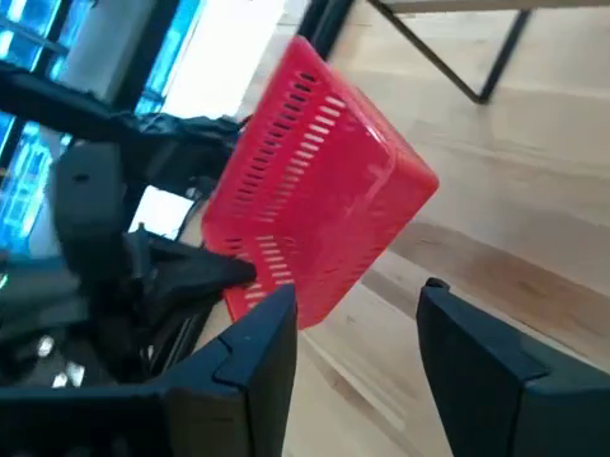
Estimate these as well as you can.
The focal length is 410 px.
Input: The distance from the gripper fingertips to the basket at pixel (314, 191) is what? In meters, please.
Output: 0.185
